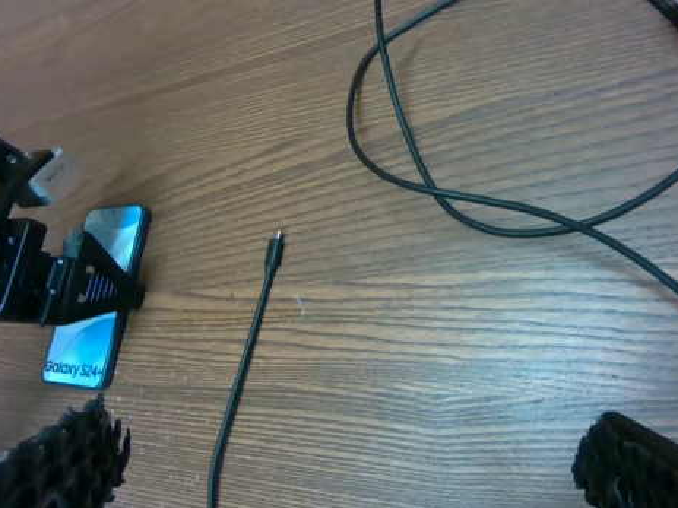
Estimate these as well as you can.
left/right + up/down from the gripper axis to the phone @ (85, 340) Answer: left by 23.0 centimeters, then down by 15.1 centimeters
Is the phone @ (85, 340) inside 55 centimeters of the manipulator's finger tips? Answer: yes
